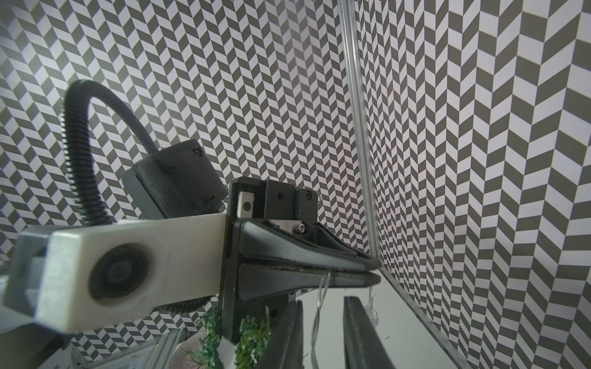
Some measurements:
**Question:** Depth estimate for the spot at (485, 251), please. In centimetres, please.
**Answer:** around 34.6 cm

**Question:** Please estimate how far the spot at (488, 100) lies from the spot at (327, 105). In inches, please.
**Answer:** around 15.9 in

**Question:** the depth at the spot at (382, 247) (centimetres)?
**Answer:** around 75.6 cm

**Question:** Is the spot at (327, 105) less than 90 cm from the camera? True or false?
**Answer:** true

